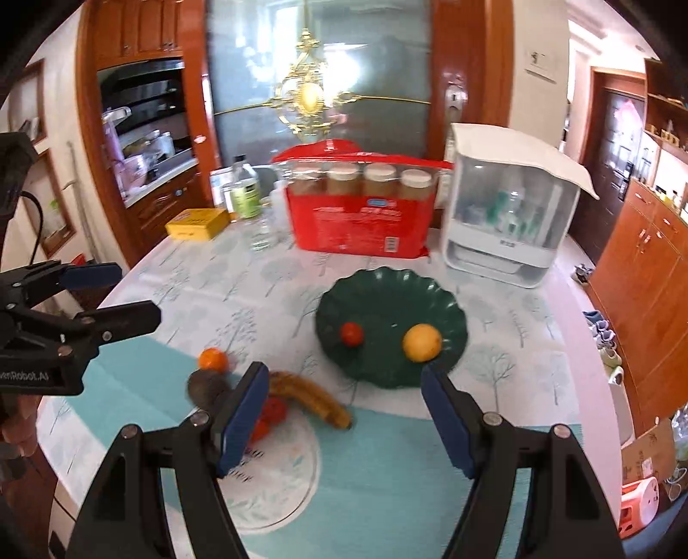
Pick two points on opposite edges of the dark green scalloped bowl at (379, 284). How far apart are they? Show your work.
Physical span ≈ 23.9 cm
Opposite edges: (314, 328), (467, 328)
Span in the image = 467 - 314 = 153 px
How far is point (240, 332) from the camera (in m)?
0.415
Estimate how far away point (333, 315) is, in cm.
42.0
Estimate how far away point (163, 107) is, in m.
1.365
